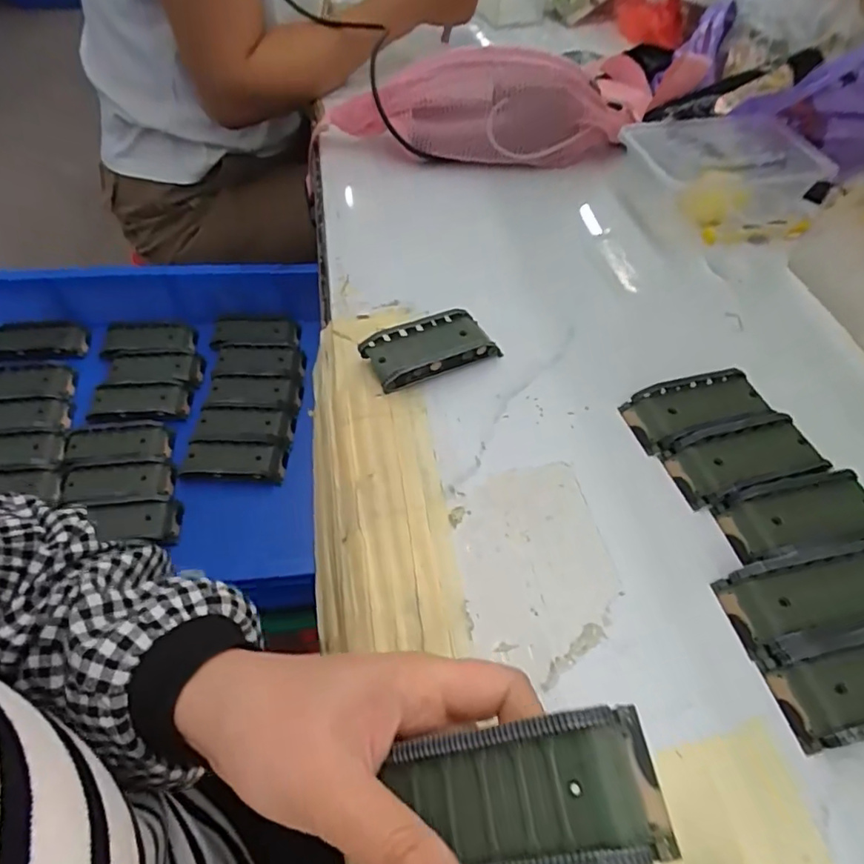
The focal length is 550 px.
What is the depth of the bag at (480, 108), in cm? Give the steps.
Opposite edges: (351, 98), (633, 122)
Physical span ≈ 28.6 cm
Span in the image = √((633 - 351)² + (122 - 98)²) = 283 px
Distance = focal length · physical span / span in the image = 550 · 28.6 / 283 = 55.6 cm
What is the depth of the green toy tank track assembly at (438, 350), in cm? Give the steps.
Opposite edges: (372, 369), (484, 331)
Physical span ≈ 8.5 cm
Span in the image = √((484 - 372)² + (369 - 331)²) = 118 px
Distance = focal length · physical span / span in the image = 550 · 8.5 / 118 = 39.6 cm
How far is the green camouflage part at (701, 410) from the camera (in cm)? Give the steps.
Opposite edges: (630, 428), (751, 385)
Physical span ≈ 8.7 cm
Span in the image = √((751 - 630)² + (428 - 385)²) = 128 px
Distance = focal length · physical span / span in the image = 550 · 8.7 / 128 = 37.4 cm
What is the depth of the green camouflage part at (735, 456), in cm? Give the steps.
Opposite edges: (674, 482), (806, 439)
Physical span ≈ 8.8 cm
Span in the image = √((806 - 674)² + (482 - 439)²) = 139 px
Distance = focal length · physical span / span in the image = 550 · 8.8 / 139 = 34.8 cm
